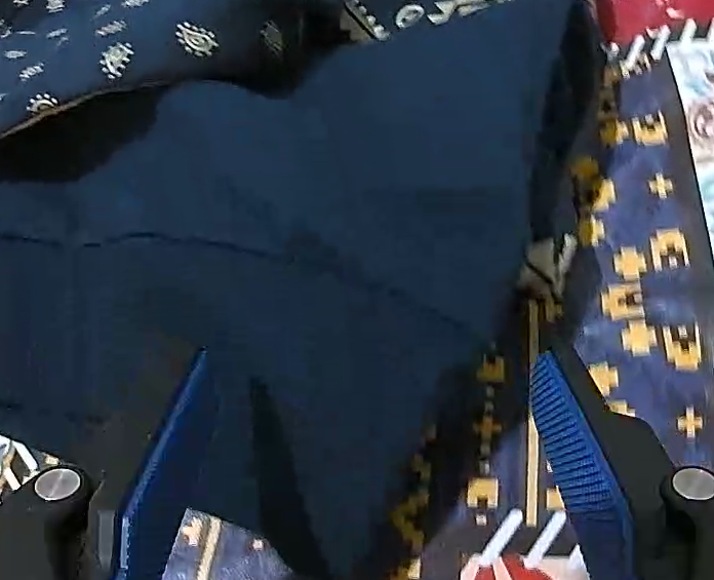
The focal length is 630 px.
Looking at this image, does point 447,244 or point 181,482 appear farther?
point 447,244

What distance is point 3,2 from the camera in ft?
0.752

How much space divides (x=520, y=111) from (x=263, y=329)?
7.7 centimetres

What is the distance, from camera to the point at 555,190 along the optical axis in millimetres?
145

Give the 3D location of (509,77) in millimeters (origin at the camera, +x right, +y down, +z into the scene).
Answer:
(37, -51, 145)

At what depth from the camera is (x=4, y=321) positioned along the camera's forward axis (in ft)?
0.545

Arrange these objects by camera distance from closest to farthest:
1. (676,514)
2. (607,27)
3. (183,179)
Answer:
(676,514) → (183,179) → (607,27)

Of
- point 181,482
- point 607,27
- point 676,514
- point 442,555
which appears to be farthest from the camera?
point 607,27

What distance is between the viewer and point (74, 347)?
15.5 centimetres

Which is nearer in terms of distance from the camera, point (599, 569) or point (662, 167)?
point (599, 569)

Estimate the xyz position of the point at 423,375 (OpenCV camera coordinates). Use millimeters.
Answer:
(13, 18, 128)

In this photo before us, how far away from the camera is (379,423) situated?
127 millimetres

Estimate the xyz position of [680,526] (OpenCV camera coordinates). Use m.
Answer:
(0.041, 0.032, 0.070)

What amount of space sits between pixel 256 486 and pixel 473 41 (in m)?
0.121

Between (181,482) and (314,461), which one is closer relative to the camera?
(181,482)

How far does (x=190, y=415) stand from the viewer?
0.096 metres

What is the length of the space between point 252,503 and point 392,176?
79mm

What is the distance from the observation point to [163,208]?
15.6cm

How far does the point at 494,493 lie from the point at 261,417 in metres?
0.053

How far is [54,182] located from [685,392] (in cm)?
18.4

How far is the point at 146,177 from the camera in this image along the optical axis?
6.40 inches

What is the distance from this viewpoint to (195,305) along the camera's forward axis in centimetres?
14.3

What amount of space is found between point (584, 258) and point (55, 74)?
0.553 feet
